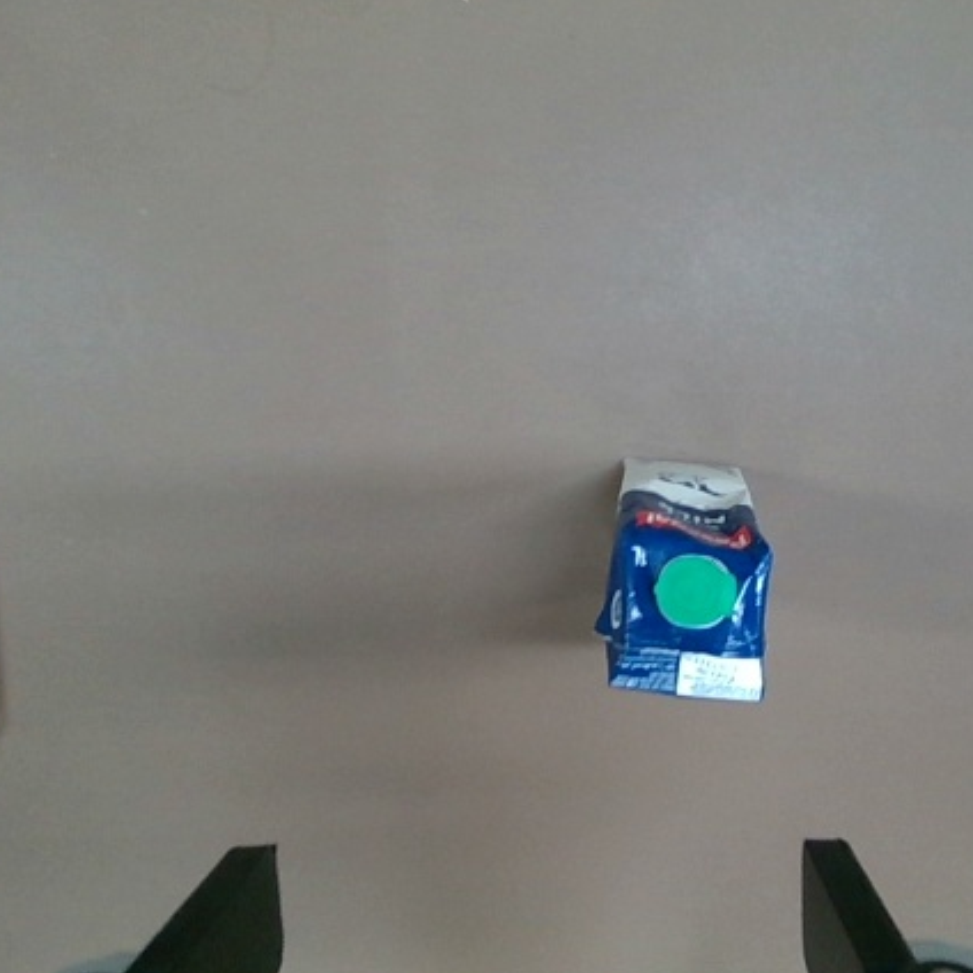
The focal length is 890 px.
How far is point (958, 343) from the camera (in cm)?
56.0
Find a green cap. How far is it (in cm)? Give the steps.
Location: (694, 586)
Opposite edges: (655, 590), (737, 590)
Size in the image = 737 - 655 = 82 px
True size ≈ 3.6 cm
Depth = focal length * true size / size in the image = 890 * 3.6 / 82 = 39.1 cm
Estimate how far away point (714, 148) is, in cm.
54.1
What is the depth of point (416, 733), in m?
0.621
